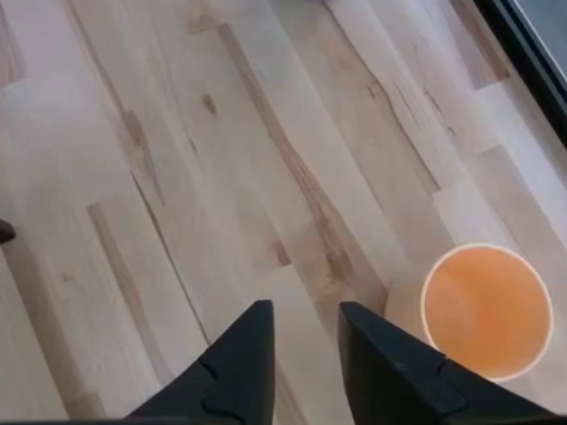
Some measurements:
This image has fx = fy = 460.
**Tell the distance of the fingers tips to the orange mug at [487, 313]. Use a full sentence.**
The gap from the gripper tips to the orange mug at [487, 313] is around 27.9 centimetres.

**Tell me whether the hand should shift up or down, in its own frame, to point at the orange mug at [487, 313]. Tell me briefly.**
Go down.

